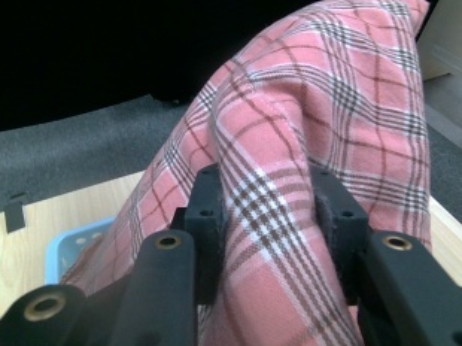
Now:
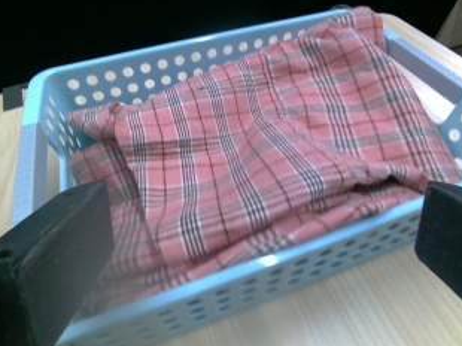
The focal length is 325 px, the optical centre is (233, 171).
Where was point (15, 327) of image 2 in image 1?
on the gripper
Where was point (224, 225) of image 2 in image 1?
out of view
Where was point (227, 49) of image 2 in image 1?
hidden
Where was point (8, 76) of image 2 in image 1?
out of view
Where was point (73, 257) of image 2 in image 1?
on the gripper
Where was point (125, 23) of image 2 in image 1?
[103, 69]
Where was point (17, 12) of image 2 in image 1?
out of view
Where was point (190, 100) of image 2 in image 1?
hidden
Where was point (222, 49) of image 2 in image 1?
hidden
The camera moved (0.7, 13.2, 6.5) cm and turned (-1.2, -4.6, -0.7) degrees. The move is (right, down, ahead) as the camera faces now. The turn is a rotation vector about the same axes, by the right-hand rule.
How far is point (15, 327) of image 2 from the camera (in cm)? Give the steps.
In image 1: it moves with the camera, so can't triangulate
Depth by eye ~ 5.9 cm
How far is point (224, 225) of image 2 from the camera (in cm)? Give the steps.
In image 1: out of view, so can't triangulate
Depth by eye ~ 15.2 cm
